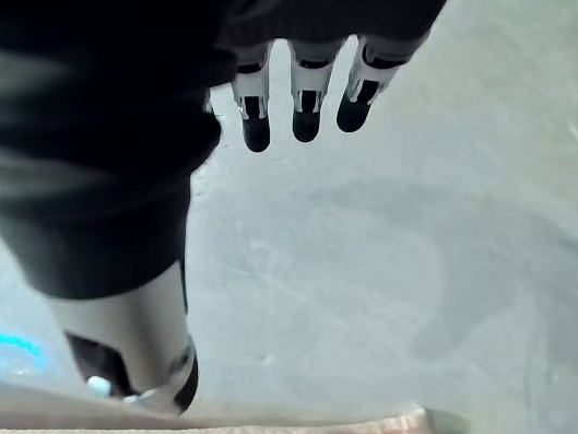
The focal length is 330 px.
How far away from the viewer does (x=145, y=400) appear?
0.08m

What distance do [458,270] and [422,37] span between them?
0.909 ft

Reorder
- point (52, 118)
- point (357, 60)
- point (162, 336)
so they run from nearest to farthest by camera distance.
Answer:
point (52, 118) < point (162, 336) < point (357, 60)

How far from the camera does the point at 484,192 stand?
330mm

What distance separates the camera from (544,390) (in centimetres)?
31.1

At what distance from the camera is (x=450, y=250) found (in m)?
0.32

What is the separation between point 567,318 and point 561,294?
0.073 ft

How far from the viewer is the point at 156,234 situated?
0.204 ft

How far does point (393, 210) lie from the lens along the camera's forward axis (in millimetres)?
330

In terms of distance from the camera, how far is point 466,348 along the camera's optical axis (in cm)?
31.4

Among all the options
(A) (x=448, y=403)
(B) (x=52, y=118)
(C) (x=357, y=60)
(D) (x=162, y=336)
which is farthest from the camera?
(A) (x=448, y=403)

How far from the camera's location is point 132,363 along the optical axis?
0.07 meters

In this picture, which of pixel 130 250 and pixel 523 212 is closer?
pixel 130 250

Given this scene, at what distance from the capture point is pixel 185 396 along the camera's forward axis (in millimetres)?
99

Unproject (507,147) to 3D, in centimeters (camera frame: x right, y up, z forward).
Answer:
(21.1, 6.8, 33.5)

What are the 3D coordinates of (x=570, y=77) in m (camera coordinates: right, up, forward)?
(0.281, 0.140, 0.344)

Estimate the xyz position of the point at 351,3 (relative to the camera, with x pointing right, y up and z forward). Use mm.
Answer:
(13, 45, 71)

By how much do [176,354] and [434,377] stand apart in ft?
0.98

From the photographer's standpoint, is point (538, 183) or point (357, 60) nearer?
point (357, 60)

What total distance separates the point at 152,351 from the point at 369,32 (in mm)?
91

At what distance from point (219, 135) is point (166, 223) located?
0.069 feet

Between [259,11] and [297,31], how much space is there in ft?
0.04

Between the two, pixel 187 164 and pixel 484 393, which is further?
pixel 484 393
